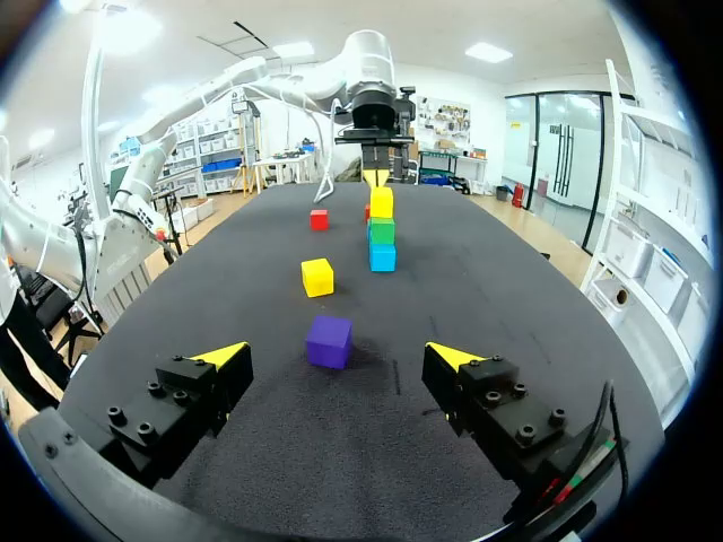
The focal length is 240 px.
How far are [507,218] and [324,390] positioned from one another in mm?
3845

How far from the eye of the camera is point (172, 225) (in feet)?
4.100

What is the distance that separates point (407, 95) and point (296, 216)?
8.842 feet

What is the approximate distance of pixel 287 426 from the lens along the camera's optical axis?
13.2 centimetres

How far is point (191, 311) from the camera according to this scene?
23.3cm

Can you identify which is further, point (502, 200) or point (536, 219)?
point (502, 200)

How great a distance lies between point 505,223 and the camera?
2.802m

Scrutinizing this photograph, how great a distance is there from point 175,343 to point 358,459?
0.656 ft

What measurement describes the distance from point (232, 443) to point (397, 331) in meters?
0.172

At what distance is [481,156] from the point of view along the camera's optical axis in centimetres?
404.2

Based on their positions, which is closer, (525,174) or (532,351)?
(532,351)

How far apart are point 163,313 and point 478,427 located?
12.36 inches

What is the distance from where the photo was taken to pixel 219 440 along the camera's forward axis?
4.44 inches

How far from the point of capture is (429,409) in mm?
142

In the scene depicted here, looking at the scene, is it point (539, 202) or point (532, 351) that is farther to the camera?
point (539, 202)

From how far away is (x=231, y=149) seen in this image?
3823 mm

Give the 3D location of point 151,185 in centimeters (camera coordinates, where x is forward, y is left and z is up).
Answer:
(53.3, 60.2, 24.0)

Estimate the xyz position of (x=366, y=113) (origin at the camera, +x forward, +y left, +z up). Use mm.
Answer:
(315, -33, 230)

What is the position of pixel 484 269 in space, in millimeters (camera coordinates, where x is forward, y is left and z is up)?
(312, -206, -10)

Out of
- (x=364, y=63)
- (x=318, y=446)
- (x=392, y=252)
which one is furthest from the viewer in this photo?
(x=364, y=63)

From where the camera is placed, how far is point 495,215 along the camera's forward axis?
3106 millimetres

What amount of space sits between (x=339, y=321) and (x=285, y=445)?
0.346 feet

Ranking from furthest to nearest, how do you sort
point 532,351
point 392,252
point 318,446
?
point 392,252 > point 532,351 > point 318,446
